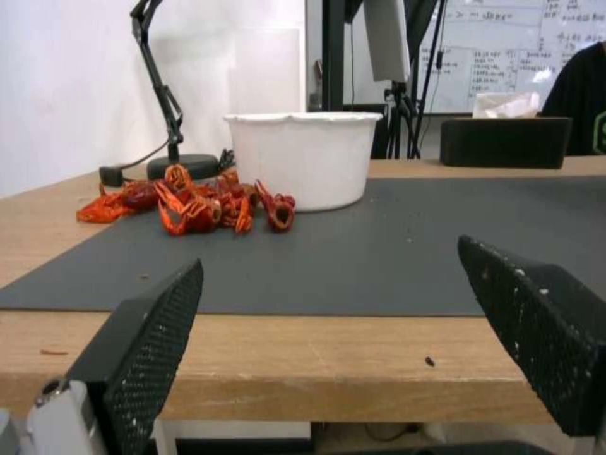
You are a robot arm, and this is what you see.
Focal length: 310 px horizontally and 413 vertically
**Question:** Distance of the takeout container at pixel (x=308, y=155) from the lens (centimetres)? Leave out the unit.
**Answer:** 37

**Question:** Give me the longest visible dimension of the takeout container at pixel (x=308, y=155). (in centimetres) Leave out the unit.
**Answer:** 18

